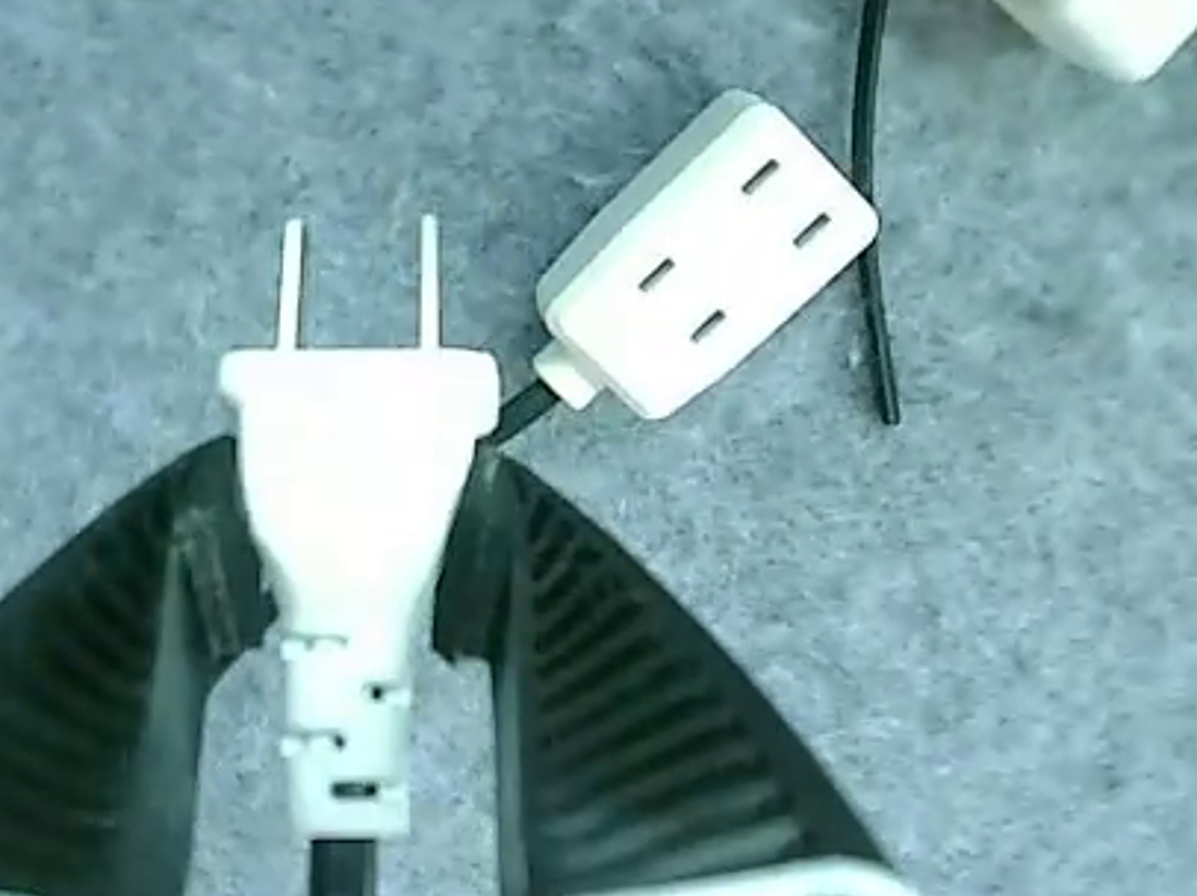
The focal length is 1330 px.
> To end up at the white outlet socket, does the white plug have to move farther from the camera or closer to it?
farther
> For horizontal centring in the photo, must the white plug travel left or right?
right
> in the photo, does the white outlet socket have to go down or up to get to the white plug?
down
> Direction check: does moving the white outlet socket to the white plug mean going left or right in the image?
left
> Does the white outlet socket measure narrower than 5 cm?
yes
